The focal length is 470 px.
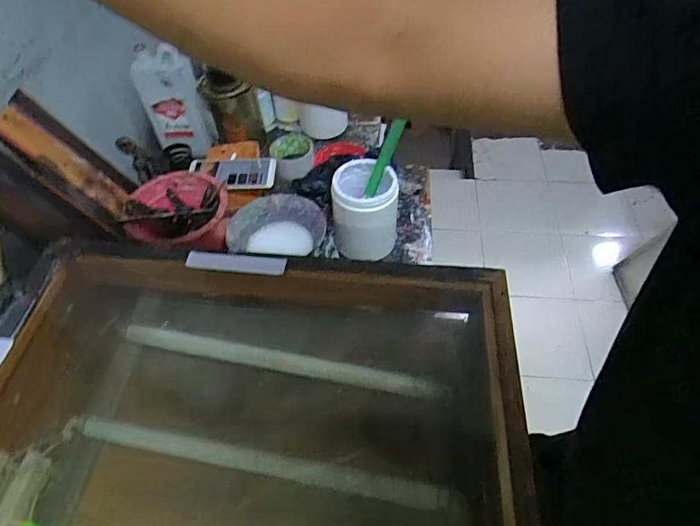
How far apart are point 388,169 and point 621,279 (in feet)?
4.000

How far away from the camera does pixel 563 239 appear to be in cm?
185.1

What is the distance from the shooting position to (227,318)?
72.6 centimetres

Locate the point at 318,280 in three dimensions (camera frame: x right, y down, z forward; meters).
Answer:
(-0.040, 0.021, 0.599)

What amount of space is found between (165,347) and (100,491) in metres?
0.182

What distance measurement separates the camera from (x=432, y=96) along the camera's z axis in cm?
26.9

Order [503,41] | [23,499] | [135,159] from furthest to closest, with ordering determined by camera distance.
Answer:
[135,159] → [23,499] → [503,41]

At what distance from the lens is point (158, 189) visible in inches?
29.34

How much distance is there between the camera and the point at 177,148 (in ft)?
2.847

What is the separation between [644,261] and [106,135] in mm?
1609

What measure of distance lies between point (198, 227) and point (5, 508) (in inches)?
15.40

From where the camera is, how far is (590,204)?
1761 millimetres

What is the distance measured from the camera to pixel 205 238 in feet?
2.245

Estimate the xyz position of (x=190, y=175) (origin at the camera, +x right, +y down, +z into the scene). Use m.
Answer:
(-0.254, -0.138, 0.752)

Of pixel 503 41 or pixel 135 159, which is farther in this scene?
pixel 135 159

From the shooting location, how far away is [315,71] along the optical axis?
25.8 cm

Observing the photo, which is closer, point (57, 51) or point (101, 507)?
point (101, 507)

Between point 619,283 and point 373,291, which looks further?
point 619,283

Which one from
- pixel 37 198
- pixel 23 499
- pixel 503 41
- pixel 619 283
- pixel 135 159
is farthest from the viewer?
pixel 619 283

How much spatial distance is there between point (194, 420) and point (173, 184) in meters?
0.371

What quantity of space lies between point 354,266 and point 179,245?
0.252 m

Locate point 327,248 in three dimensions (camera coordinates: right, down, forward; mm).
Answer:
(-38, -25, 795)

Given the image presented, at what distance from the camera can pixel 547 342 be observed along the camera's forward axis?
4.862 feet
